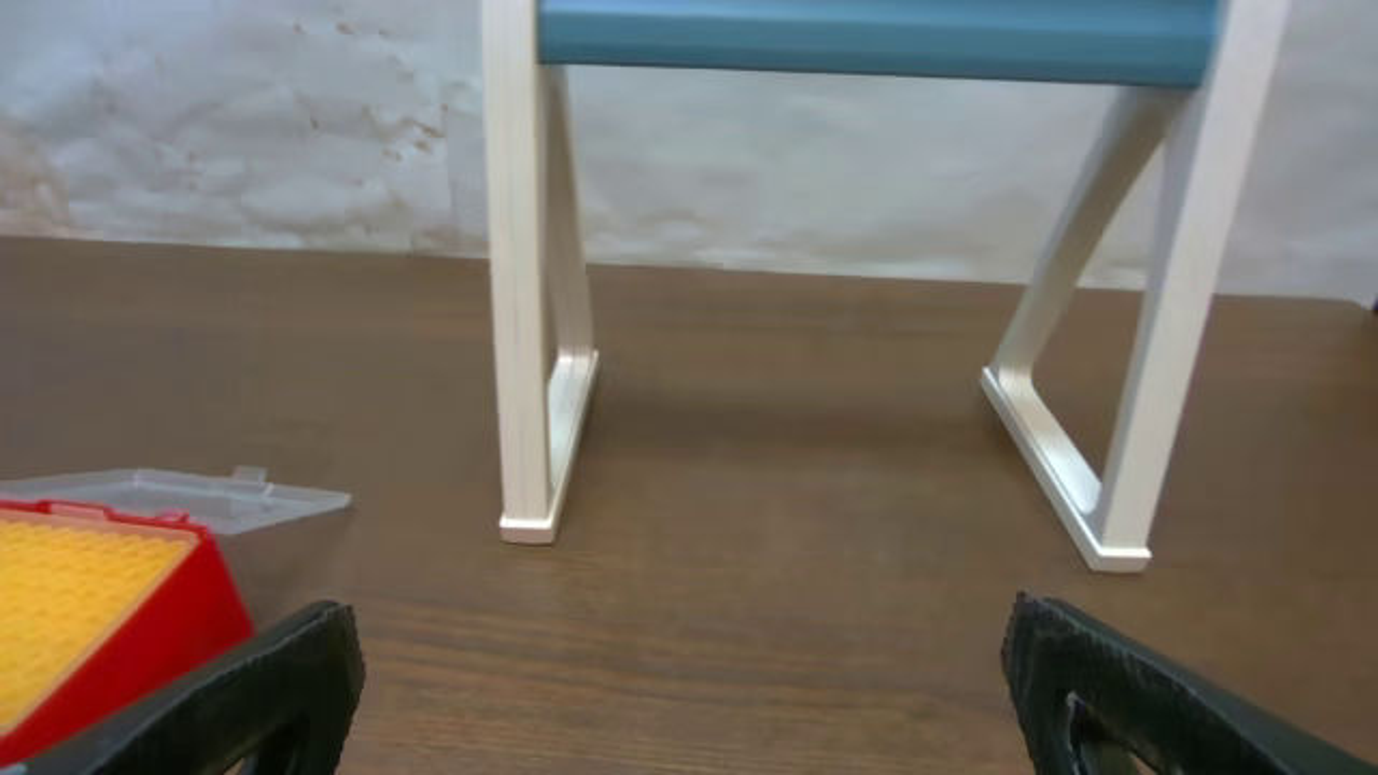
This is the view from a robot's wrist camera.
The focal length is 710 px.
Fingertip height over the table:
17.3 cm
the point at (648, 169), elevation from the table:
8.2 cm
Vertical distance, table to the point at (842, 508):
0.0 cm
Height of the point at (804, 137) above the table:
11.3 cm
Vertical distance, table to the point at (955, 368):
0.0 cm
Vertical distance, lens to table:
25.4 cm
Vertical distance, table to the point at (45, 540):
6.0 cm
